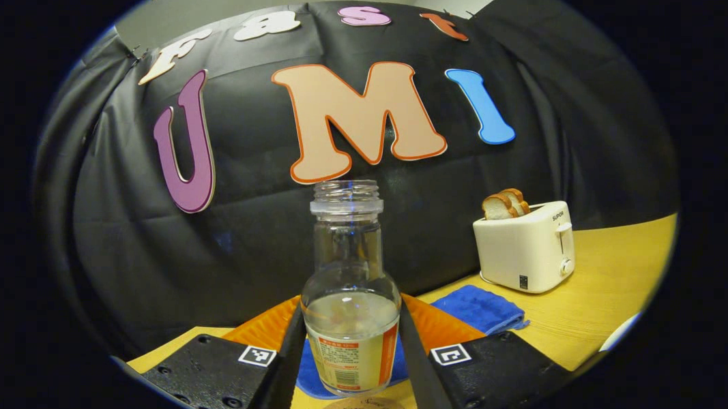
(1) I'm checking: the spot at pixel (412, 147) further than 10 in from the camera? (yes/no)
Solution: yes
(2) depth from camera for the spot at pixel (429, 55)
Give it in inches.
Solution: 18.8
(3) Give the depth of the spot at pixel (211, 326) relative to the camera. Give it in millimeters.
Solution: 358
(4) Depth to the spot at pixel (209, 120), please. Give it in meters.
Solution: 0.354
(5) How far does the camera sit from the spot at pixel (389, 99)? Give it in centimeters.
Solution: 42.8
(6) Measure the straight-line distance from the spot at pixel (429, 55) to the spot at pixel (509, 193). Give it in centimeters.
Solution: 49.5
